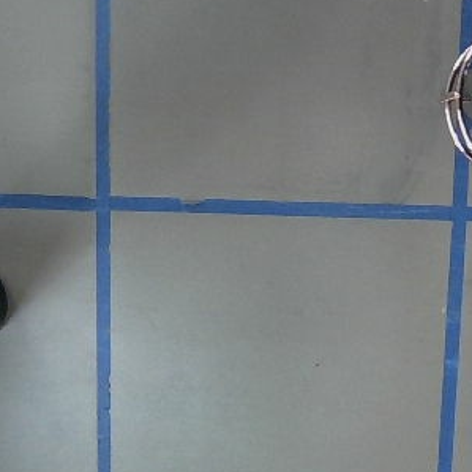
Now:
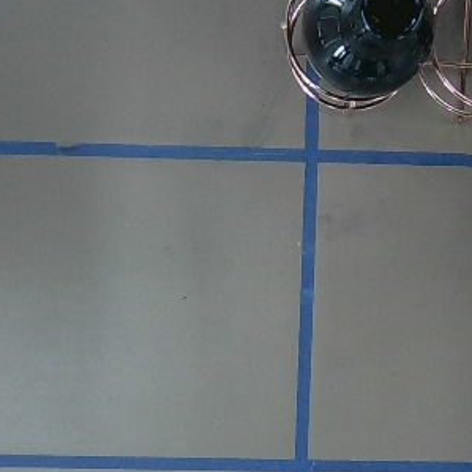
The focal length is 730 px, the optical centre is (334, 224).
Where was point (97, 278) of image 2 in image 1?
[224, 343]
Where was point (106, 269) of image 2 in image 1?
[234, 333]
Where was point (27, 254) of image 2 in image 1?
[151, 317]
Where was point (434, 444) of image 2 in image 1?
out of view
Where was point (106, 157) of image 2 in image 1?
[234, 214]
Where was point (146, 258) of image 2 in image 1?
[276, 322]
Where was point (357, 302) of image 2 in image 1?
out of view
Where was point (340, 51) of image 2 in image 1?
out of view
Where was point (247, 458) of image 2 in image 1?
out of view
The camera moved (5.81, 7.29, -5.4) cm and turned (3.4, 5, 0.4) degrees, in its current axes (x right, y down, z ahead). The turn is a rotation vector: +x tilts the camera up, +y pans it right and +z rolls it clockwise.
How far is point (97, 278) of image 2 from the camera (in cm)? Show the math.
Same point in image 1: (224, 343)
Lens distortion: small
With the camera's turn undone = (224, 343) rotated by (-3.4, -5, -0.4) degrees = (157, 391)
Shift in y = 391 − 278 = 113 px
Pixels from centre = 391 − 224 = 167 px
Depth = (focal length × move down − pixels from centre × move ahead) ÷ shift = (730 × 7.29 − 167 × (-5.4)) ÷ 113 = (5321.7 − (-901.8)) ÷ 113 = 6223.5 ÷ 113 = 55.1 cm
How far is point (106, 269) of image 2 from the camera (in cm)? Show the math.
Same point in image 1: (234, 333)
Lens distortion: small
With the camera's turn undone = (234, 333) rotated by (-3.4, -5, -0.4) degrees = (168, 381)
Shift in y = 381 − 269 = 112 px
Pixels from centre = 381 − 224 = 157 px
Depth = (focal length × move down − pixels from centre × move ahead) ÷ shift = (730 × 7.29 − 157 × (-5.4)) ÷ 112 = (5321.7 − (-847.8)) ÷ 112 = 6169.5 ÷ 112 = 55.1 cm
